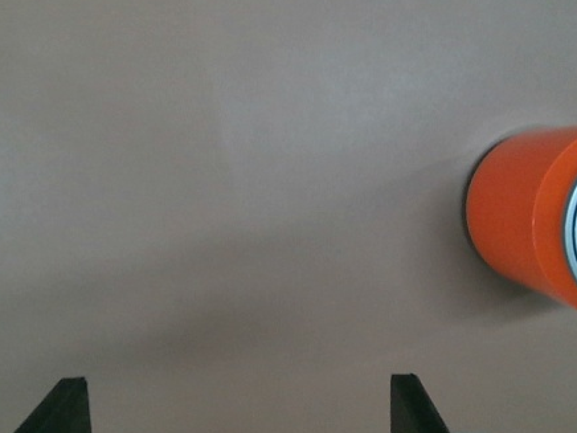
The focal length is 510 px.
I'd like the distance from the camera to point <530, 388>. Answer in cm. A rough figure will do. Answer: It's about 64 centimeters away.
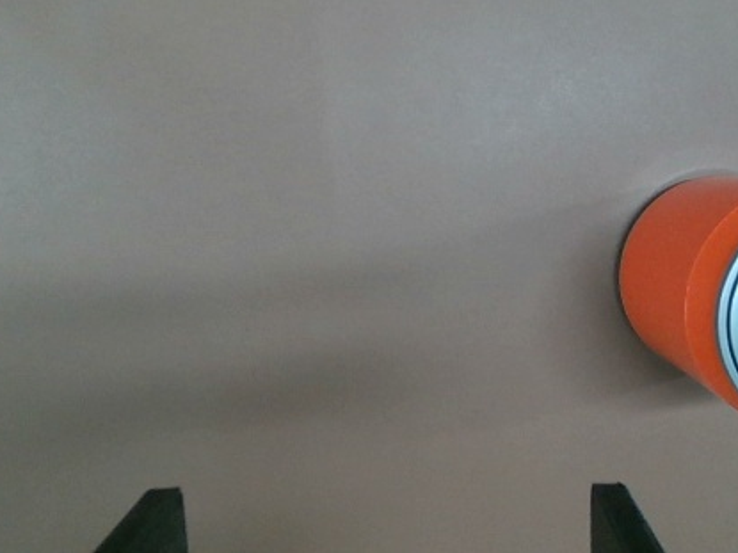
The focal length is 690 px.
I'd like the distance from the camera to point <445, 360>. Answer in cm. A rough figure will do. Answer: It's about 66 centimeters away.
